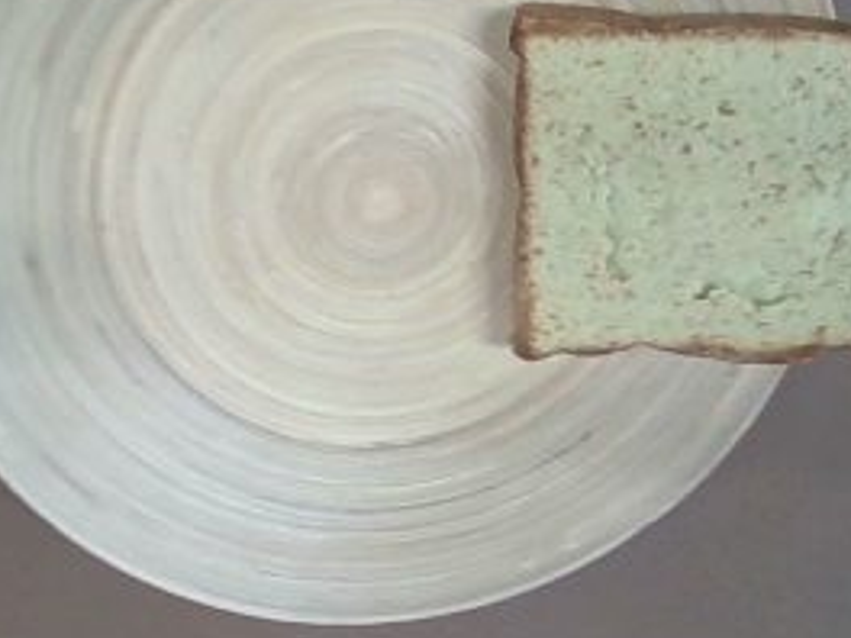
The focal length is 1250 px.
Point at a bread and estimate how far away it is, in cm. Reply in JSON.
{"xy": [736, 188], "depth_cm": 38.9}
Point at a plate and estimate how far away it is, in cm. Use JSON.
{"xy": [340, 172], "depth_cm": 40.9}
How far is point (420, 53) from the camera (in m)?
0.40
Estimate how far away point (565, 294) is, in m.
0.41
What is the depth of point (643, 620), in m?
0.52
